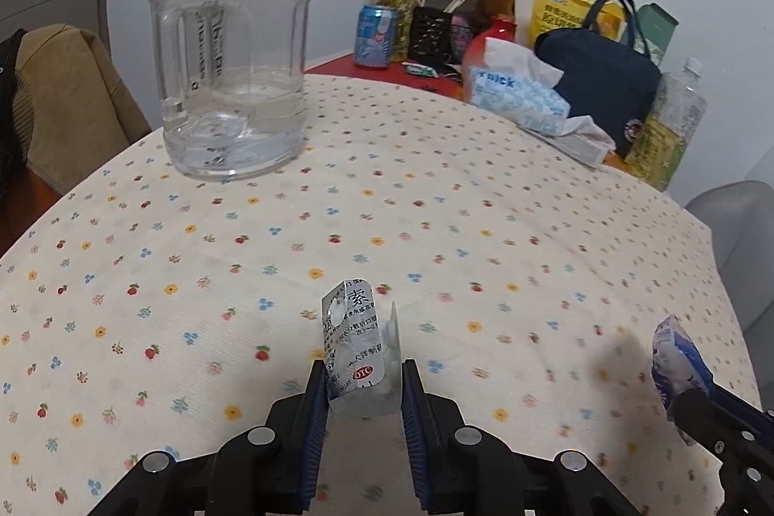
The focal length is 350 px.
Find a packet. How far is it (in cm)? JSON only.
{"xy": [360, 350], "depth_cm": 10.9}
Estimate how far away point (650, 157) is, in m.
0.378
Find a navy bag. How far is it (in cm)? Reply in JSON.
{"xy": [611, 82], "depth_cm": 38.6}
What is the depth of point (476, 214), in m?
0.250
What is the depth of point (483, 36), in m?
0.440
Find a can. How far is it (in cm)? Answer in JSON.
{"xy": [376, 28], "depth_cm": 46.2}
